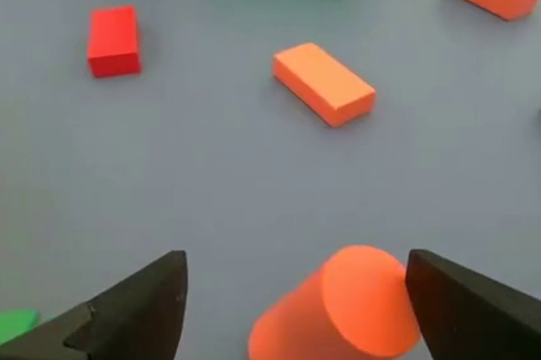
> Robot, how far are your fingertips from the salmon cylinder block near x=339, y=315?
17 mm
